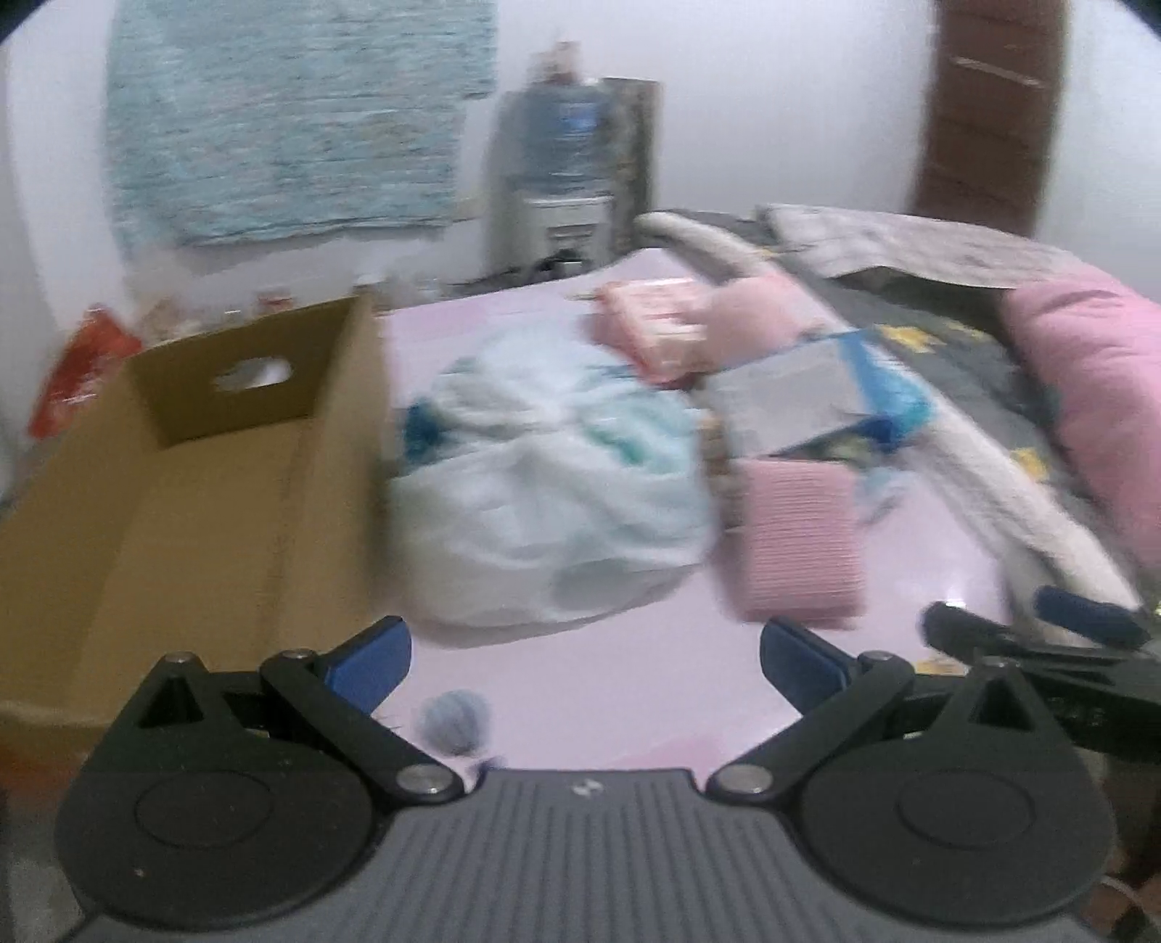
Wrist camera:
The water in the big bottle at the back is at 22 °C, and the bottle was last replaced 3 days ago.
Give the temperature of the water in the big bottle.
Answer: 22 °C
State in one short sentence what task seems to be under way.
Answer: A gripper seems to be getting ready to sort or pack the items on the table.
checking depth order, the tied white plastic bag at pixel x=552, y=494 or the empty cardboard box at pixel x=182, y=501 nearer the camera?
Answer: the tied white plastic bag
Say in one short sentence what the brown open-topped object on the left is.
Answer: It is a cardboard box with a hand hole in its side.
Tell me how wide the tied white plastic bag at pixel x=552, y=494 is.
Answer: 19.0cm
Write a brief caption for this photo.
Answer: Gripper over a cluttered household table
